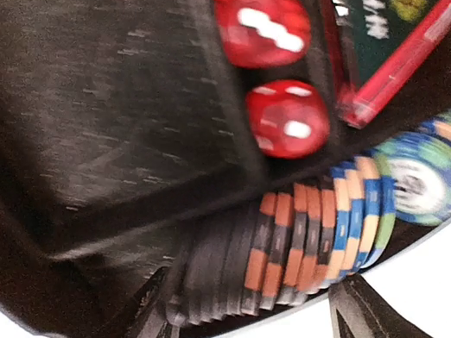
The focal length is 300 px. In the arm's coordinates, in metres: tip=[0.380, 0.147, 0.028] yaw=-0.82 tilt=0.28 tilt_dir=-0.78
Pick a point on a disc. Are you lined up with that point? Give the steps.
Disc: at (261, 247)
Going straight down, the gripper lands at: (242, 249)
Gap right in the picture: about 0.000 m
Gap up in the picture: about 0.025 m
Picture right, in the arm's axes = (cos(yaw), sin(yaw)) = (cos(-0.82), sin(-0.82)) = (0.682, -0.731)
Picture up, in the arm's axes = (-sin(yaw), cos(yaw)) = (0.731, 0.682)
Move = gap right * picture right + gap up * picture up = 0.000 * (0.682, -0.731) + 0.025 * (0.731, 0.682) = (0.018, 0.017) m
New position = tip + move = (0.380, 0.147) + (0.018, 0.017) = (0.398, 0.164) m
Length of the move = sqrt(0.018^2 + 0.017^2) = 0.025 m
Lined up (within 0.02 m)? 0.025 >= 0.02, so no
